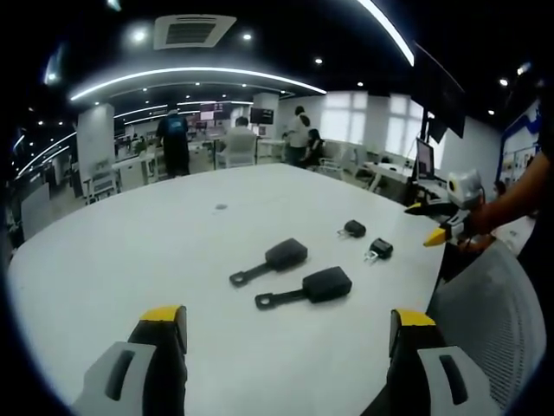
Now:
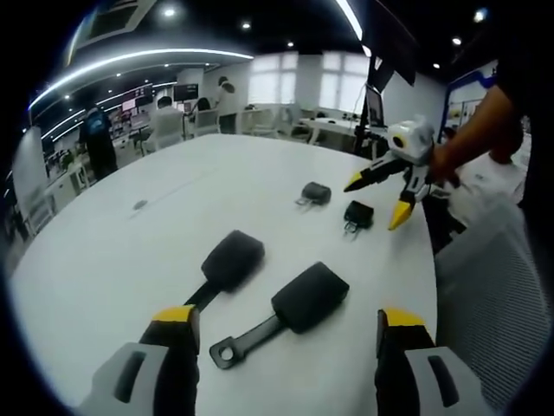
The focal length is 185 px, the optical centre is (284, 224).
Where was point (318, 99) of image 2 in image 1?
[385, 143]
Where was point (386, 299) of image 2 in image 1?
[380, 304]
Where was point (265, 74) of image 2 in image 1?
[337, 111]
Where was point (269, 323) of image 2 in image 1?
[297, 292]
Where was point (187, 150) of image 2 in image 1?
[263, 174]
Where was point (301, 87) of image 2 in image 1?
[370, 128]
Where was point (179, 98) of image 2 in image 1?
[255, 120]
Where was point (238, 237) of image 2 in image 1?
[292, 242]
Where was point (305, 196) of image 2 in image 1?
[346, 229]
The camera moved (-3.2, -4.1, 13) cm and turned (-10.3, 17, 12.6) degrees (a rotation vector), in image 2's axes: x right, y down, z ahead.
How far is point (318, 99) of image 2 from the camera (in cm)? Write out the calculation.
In image 1: (385, 143)
Lens distortion: too large to triangulate
Estimated depth ≈ 354.5 cm
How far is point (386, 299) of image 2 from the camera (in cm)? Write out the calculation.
In image 1: (380, 304)
Lens distortion: too large to triangulate
Estimated depth ≈ 19.9 cm
